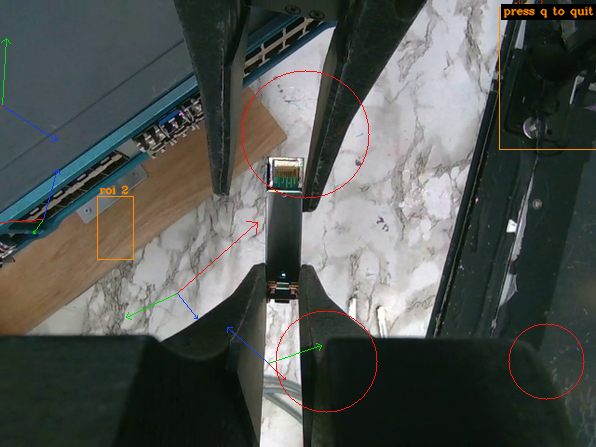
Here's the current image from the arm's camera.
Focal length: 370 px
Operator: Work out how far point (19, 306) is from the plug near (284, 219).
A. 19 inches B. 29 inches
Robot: A
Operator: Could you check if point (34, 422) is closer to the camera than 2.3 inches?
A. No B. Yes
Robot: B
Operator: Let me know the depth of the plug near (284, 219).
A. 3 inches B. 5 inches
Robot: B
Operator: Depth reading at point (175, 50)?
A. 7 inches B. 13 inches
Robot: A
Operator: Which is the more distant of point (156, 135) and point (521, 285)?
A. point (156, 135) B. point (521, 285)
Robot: B
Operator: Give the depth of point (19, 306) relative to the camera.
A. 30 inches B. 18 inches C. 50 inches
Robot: B
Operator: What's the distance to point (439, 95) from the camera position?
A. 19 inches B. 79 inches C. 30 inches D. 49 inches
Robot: A
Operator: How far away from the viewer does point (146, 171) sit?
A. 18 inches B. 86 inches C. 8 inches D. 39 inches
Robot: A
